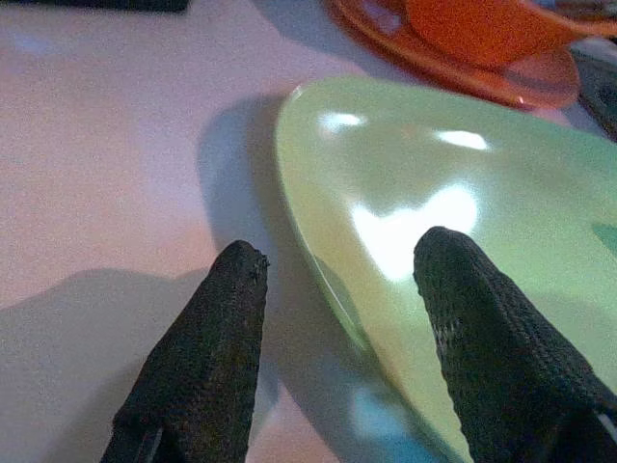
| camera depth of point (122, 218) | 13 cm |
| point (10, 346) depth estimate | 10 cm |
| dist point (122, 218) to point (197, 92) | 8 cm |
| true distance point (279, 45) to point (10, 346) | 20 cm |
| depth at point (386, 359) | 12 cm |
